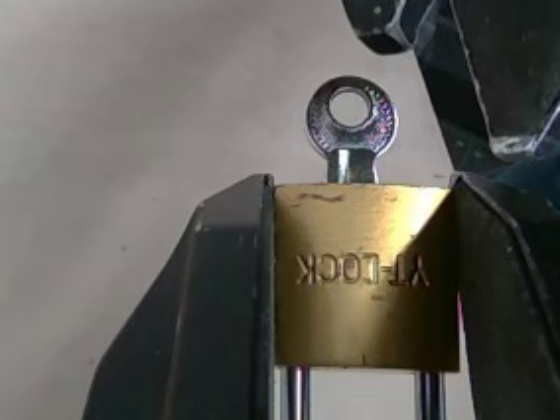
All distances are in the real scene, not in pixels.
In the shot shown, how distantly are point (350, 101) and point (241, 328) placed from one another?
4.9 cm

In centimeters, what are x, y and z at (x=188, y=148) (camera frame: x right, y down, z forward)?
(-3.4, -2.3, 28.8)

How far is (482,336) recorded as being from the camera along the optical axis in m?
0.09

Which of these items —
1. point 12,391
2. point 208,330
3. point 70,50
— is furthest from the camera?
point 70,50

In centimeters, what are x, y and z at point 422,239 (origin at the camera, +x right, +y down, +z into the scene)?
(1.8, 0.4, 9.9)

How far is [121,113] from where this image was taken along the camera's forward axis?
28.6 cm

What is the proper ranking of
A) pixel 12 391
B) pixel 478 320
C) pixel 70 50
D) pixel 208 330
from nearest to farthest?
1. pixel 208 330
2. pixel 478 320
3. pixel 12 391
4. pixel 70 50

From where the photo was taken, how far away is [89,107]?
282 millimetres

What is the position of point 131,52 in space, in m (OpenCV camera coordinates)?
(-0.060, -0.064, 0.308)

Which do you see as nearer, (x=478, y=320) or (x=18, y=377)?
(x=478, y=320)

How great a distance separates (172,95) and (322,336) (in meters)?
0.22

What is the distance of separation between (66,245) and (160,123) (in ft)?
0.22

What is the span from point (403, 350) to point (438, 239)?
0.01 metres

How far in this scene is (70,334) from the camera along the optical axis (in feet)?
0.75

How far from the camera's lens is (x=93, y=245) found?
0.25 meters

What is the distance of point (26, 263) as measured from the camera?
236 mm

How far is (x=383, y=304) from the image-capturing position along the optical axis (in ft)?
0.32

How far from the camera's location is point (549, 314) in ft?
0.23

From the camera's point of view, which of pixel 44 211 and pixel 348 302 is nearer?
pixel 348 302

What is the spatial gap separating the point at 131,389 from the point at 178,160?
219 millimetres

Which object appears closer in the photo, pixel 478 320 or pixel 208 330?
pixel 208 330

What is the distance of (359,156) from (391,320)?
0.02 metres

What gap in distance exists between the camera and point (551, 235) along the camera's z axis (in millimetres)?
81
